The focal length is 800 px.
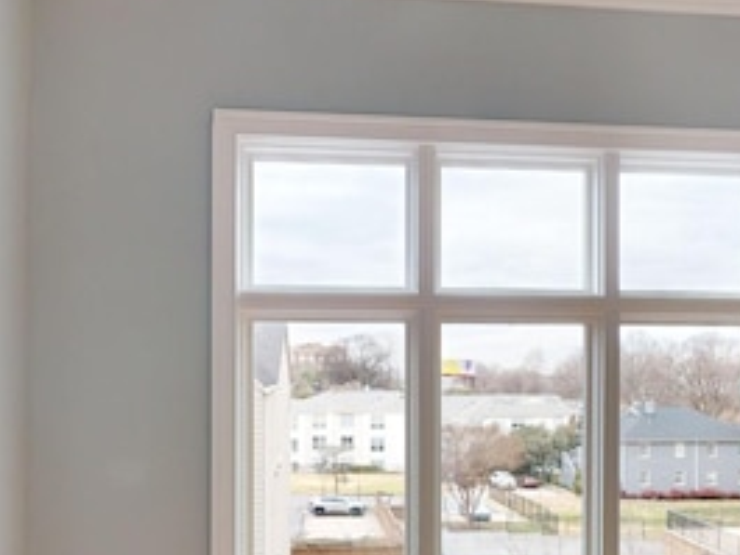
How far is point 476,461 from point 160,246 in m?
1.31

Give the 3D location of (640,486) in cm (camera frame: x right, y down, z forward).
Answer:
(99, 77, 280)

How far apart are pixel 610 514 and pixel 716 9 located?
1836 millimetres

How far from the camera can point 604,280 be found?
2854mm

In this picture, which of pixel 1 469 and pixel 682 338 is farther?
pixel 682 338

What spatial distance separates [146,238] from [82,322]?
1.12 ft

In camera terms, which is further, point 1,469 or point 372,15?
point 372,15

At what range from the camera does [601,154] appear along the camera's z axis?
9.48 feet

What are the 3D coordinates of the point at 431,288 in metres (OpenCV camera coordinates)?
(0.22, 0.05, 2.78)

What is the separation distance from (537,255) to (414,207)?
0.48 meters

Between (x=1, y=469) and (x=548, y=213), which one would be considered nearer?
(x=1, y=469)

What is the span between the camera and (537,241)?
2893 millimetres

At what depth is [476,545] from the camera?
2.73 metres

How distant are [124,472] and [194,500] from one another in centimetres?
24

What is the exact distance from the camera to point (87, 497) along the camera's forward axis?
255 centimetres

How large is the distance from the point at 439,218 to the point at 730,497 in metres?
1.48

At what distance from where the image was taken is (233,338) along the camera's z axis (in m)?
2.65

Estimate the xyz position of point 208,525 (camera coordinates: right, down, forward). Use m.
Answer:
(-0.53, 0.83, 2.57)

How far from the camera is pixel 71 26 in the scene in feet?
8.98

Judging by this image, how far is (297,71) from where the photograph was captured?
279cm

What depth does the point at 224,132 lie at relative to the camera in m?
2.72
